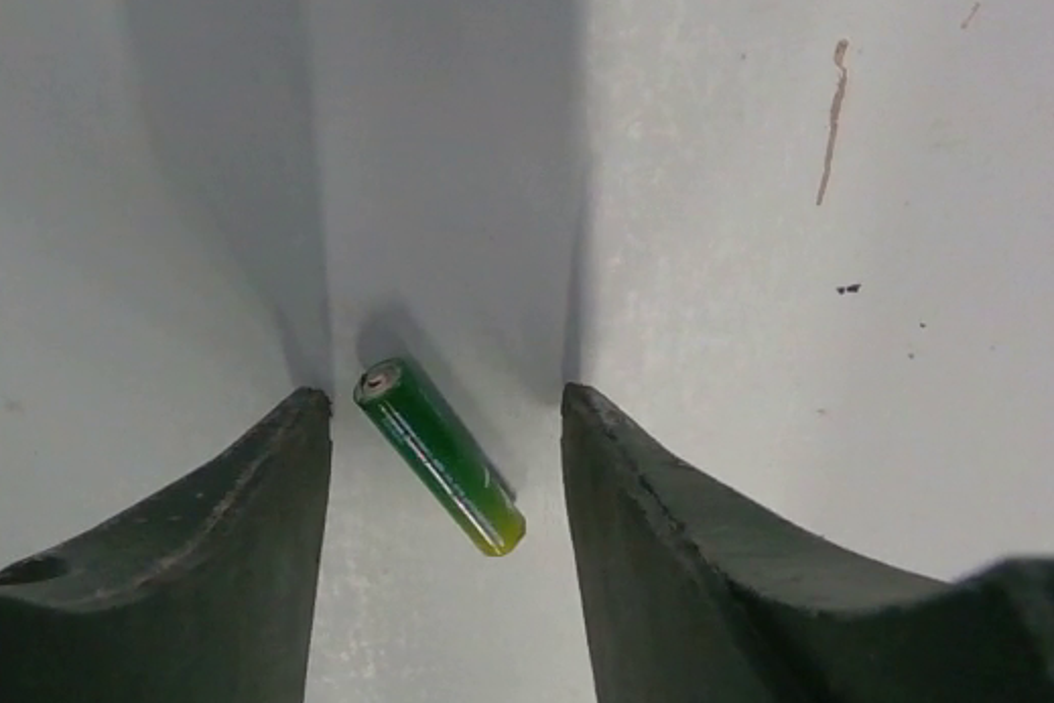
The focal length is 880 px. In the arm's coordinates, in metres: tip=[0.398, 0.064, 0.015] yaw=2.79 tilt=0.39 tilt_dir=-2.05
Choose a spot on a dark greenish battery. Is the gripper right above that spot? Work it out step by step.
Dark greenish battery: at (394, 397)
Going straight down, the gripper lands at: (444, 400)
Offset right in the picture ~ -0.008 m
Offset up in the picture ~ 0.005 m
Picture right, in the arm's axes = (cos(yaw), sin(yaw)) = (cos(2.79), sin(2.79)) = (-0.939, 0.344)
Picture up, in the arm's axes = (-sin(yaw), cos(yaw)) = (-0.344, -0.939)
Move = offset right * picture right + offset up * picture up = -0.008 * (-0.939, 0.344) + 0.005 * (-0.344, -0.939) = (0.006, -0.007) m
New position = tip + move = (0.398, 0.064) + (0.006, -0.007) = (0.404, 0.057) m
Length of the move = sqrt(0.006**2 + (-0.007)**2) = 0.009 m
Lined up (within 0.02 m)? 0.009 < 0.02, so yes
